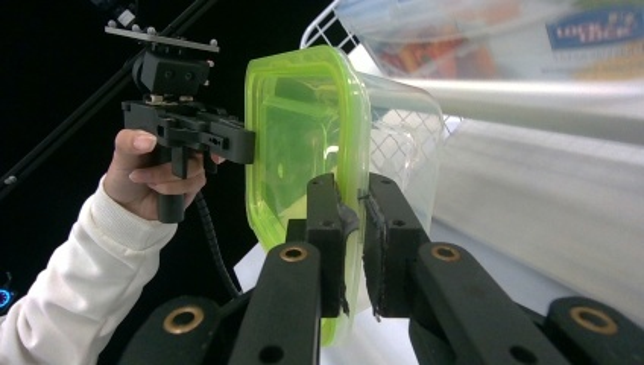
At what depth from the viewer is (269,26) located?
110.2cm

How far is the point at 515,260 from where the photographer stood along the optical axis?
12.02 inches

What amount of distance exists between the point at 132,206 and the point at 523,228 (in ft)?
1.245

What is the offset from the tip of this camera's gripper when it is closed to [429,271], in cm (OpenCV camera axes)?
(1.2, 1.0, -5.0)

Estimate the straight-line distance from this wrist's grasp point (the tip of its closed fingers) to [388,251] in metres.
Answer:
0.039

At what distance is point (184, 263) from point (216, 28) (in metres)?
0.873

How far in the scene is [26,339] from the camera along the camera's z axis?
13.69 inches

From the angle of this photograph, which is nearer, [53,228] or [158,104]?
[158,104]

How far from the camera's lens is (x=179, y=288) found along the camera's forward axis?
132.7cm

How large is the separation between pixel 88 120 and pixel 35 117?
12.7 centimetres

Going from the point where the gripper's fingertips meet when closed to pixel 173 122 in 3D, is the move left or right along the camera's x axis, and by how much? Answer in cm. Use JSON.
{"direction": "left", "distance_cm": 11.7}

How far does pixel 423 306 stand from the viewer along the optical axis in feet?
0.228

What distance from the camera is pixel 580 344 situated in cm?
4.9

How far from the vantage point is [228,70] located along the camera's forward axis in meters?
1.088

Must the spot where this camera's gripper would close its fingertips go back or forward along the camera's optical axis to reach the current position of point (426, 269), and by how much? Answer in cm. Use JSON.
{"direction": "back", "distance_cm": 4.8}

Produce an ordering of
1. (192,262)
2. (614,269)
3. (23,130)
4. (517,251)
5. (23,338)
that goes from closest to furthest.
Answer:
(614,269), (517,251), (23,338), (23,130), (192,262)

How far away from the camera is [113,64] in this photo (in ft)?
3.164

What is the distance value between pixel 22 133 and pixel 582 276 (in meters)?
1.253

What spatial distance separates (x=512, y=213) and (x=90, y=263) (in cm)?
43.5

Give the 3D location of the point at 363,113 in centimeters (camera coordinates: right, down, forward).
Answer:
(1.2, -2.0, 9.6)

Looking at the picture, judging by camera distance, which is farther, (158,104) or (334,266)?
(158,104)

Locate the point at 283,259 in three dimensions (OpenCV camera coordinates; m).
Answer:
(-0.008, 0.016, 0.067)

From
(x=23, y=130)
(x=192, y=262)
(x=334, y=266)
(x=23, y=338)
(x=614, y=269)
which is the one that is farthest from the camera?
(x=192, y=262)

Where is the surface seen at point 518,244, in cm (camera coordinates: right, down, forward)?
(18.6, 5.8, 31.0)

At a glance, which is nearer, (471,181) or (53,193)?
(471,181)

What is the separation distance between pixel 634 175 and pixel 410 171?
0.867ft

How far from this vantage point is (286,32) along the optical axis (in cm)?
113.0
